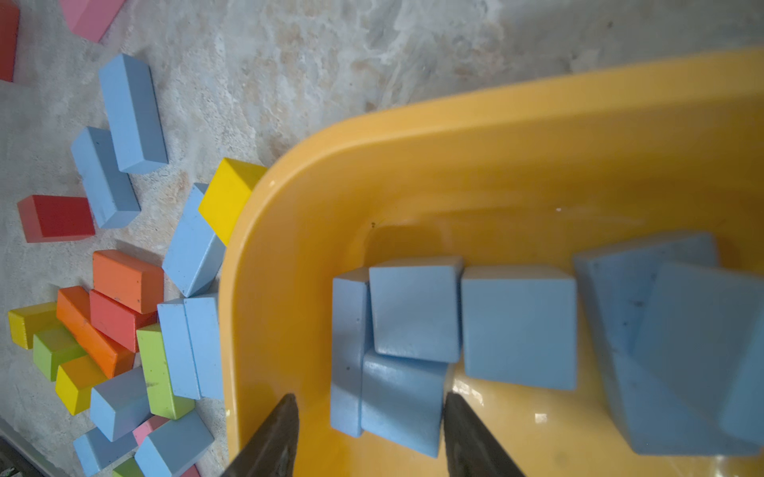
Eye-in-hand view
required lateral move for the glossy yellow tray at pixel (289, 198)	left
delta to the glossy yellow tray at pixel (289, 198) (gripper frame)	left: 2.2 cm, up: 6.8 cm and forward: 0.6 cm
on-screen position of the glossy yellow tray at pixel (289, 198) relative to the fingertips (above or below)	above
